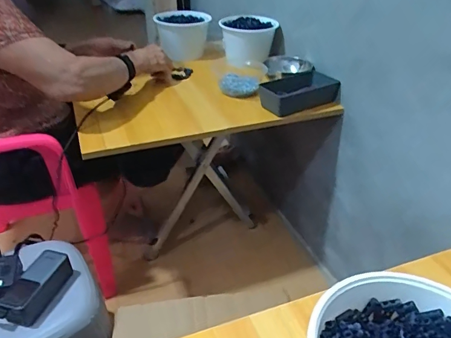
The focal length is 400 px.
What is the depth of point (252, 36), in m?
1.10
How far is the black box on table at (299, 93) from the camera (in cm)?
95.6
